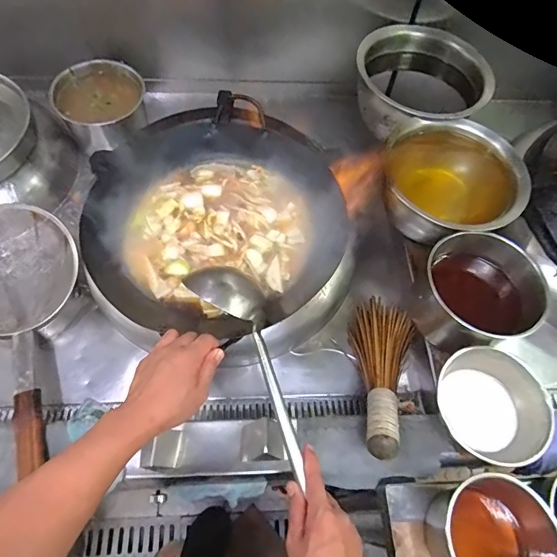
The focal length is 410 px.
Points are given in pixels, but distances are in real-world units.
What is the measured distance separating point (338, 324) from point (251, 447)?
303mm

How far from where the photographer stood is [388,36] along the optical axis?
87.4cm

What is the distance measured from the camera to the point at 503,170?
2.369ft

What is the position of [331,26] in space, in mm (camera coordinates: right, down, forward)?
(127, -604, 984)

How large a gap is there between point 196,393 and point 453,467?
1.479 feet

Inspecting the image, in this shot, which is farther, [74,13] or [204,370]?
[74,13]

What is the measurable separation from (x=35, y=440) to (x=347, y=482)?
18.80 inches

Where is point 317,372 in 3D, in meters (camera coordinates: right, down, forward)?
(0.073, 0.175, 0.771)

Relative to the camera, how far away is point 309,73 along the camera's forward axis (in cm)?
105.1

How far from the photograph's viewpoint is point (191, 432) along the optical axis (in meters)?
0.63

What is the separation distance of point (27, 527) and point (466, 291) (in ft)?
2.31

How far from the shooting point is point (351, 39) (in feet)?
3.25

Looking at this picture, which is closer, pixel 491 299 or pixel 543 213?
pixel 491 299

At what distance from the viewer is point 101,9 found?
3.128ft

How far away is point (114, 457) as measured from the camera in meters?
0.42

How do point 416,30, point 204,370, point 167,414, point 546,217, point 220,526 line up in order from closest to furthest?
point 167,414
point 204,370
point 546,217
point 416,30
point 220,526

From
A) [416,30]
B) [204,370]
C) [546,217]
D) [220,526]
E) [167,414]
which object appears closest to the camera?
[167,414]

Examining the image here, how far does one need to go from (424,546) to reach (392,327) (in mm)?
341

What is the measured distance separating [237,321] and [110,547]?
100.7cm

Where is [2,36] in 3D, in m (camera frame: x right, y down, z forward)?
(-0.611, -0.536, 0.910)

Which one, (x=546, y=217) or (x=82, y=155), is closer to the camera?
(x=546, y=217)

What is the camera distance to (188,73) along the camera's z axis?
110.8 cm

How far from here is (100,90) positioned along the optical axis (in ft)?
2.95
